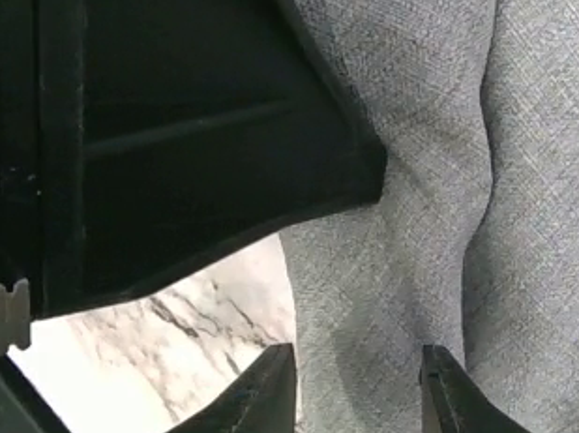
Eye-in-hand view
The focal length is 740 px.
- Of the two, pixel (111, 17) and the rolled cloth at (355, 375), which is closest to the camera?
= pixel (111, 17)
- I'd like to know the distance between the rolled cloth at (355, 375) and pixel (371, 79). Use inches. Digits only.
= 2.9
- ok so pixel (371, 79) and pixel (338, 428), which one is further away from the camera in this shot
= pixel (338, 428)
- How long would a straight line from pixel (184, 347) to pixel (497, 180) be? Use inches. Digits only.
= 4.3
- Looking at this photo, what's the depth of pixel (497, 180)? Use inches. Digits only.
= 6.6
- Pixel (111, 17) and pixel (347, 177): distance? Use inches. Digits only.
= 2.4
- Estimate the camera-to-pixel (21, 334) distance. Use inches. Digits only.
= 3.4
